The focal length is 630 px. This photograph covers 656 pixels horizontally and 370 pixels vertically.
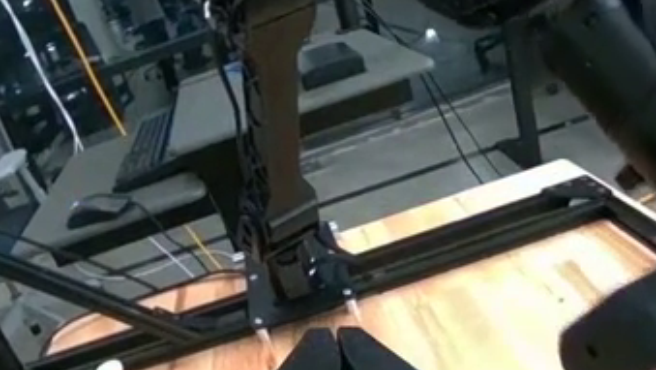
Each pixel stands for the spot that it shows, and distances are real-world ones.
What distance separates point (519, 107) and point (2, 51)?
2724 millimetres

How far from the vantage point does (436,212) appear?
0.867 metres

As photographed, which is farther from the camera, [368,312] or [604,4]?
[368,312]

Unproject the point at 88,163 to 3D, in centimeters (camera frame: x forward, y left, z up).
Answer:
(138.1, 53.9, 4.7)

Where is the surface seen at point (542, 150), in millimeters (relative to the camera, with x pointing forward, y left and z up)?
(3019, -992, 154)

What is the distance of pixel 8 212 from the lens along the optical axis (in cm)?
257.1

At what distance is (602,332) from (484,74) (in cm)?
374.6

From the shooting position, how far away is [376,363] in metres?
0.086

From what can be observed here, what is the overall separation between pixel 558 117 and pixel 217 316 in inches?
114.77

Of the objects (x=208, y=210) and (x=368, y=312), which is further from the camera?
(x=208, y=210)

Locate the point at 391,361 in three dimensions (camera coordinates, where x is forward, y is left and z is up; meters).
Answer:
(0.088, -0.009, -0.025)

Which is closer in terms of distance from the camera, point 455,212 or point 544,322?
point 544,322

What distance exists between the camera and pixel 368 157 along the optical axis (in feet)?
11.552

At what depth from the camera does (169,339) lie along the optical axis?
712mm

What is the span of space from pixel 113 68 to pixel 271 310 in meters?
3.115

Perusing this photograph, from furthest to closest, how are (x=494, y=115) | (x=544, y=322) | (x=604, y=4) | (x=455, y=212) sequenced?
(x=494, y=115) > (x=455, y=212) > (x=544, y=322) > (x=604, y=4)

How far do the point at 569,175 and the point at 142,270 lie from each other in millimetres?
667

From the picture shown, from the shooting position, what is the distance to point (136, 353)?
0.720 m

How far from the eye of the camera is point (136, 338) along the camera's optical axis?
2.446 feet

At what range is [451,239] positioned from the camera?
770 mm

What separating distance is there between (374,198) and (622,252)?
2.368m

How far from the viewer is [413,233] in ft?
2.726

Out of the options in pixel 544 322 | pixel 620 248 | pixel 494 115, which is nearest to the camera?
pixel 544 322
